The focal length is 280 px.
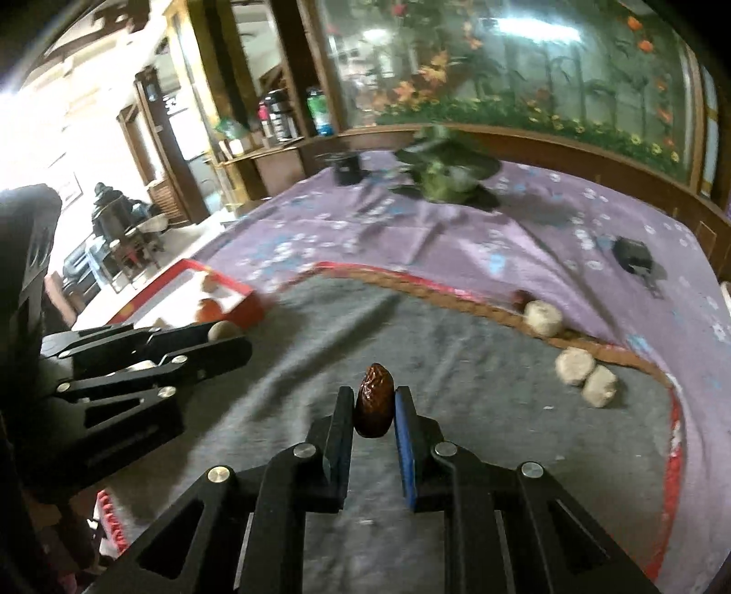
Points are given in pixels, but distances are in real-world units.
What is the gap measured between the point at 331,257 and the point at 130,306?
0.34m

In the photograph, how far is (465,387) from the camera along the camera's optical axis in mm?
180

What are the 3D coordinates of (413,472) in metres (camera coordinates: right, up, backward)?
(0.013, -0.041, -0.071)

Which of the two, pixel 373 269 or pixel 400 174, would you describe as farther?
pixel 400 174

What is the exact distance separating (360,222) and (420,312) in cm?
20.5

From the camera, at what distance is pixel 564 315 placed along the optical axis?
0.20m

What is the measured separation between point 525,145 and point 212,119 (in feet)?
6.72

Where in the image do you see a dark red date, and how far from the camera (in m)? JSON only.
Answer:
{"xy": [375, 400], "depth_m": 0.112}

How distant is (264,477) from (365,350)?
157 mm

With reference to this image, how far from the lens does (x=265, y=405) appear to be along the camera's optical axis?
0.642 ft

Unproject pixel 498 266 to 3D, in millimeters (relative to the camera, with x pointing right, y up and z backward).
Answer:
(126, 56, -248)

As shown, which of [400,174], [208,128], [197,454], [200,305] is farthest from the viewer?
[208,128]

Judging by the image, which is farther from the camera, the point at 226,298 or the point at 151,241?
the point at 151,241

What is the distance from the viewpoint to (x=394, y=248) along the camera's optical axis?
0.32 meters

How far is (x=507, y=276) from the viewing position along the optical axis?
0.24m

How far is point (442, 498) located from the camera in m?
0.06

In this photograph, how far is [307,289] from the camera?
0.28 meters

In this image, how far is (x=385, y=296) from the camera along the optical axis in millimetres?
243
